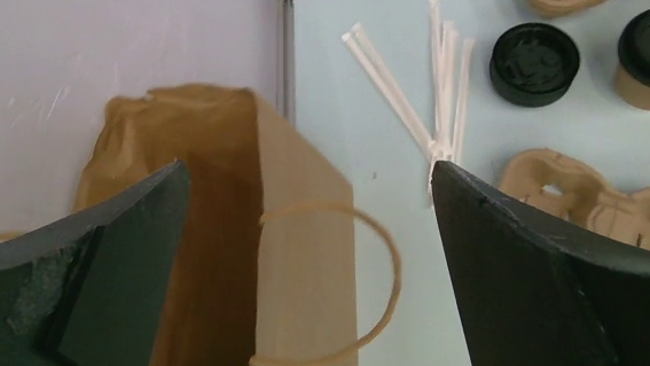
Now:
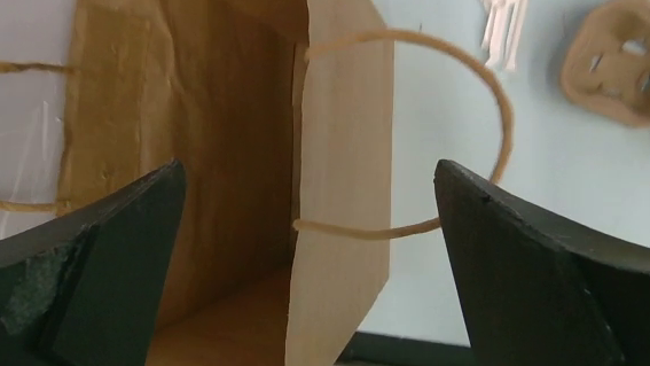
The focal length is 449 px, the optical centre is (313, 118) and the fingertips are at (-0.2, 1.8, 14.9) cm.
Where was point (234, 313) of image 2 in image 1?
out of view
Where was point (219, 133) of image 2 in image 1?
[193, 278]
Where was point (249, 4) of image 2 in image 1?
[223, 160]
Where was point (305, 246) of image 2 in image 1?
out of view
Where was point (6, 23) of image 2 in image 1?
[25, 197]
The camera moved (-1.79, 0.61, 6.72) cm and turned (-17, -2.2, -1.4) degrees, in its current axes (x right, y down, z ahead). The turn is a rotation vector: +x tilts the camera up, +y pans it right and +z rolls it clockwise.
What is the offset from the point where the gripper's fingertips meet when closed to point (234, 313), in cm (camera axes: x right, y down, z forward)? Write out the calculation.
Match in image 1: out of view, so can't triangulate
Estimated depth ~ 34.1 cm
Right of the camera = (x - centre x) * depth / focal length = (234 - 313) * 34.1 / 449 = -6.0 cm
Down from the camera = (y - centre y) * depth / focal length = (313 - 118) * 34.1 / 449 = 14.8 cm
Offset = (right, down, depth) - fingertips = (-6.0, 14.8, 34.1) - (-0.2, 1.8, 14.9) = (-5.8, 13.0, 19.2) cm
Would the fingertips close on that exact spot? no
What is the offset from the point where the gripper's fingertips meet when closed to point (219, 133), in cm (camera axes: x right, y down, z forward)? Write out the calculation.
Match in image 1: (193, 278)
Lens distortion: small
With the camera's turn undone = (193, 278) rotated by (17, 2.2, 1.4) degrees = (216, 135)
Disparity in x = 216 - 219 = -3 px, too small to triangulate
Estimated depth ~ 36.3 cm
Right of the camera = (x - centre x) * depth / focal length = (219 - 313) * 36.3 / 449 = -7.6 cm
Down from the camera = (y - centre y) * depth / focal length = (133 - 118) * 36.3 / 449 = 1.2 cm
Offset = (right, down, depth) - fingertips = (-7.6, 1.2, 36.3) - (-0.2, 1.8, 14.9) = (-7.4, -0.6, 21.4) cm
Would the fingertips close on that exact spot? no
